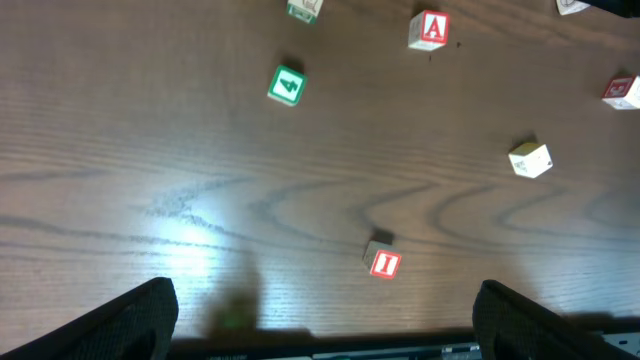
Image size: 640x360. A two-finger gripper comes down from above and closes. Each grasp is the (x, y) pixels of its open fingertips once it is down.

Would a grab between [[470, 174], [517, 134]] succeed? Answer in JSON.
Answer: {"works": false, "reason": "misses"}

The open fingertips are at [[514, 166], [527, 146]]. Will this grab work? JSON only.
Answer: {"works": false, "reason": "too_narrow"}

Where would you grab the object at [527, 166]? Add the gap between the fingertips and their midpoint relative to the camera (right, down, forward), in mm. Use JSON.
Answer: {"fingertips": [[503, 180], [544, 138]], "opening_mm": 75, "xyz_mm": [252, -26, 404]}

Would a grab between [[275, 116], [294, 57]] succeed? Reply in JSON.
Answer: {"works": true}

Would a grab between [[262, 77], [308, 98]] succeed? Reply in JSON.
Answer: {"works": true}

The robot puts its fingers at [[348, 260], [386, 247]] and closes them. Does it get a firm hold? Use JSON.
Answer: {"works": false, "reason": "finger_hits_object"}

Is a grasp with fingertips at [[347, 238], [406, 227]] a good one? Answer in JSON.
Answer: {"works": false, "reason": "slips"}

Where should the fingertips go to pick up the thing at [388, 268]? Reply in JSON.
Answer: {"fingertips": [[365, 283], [393, 230]]}

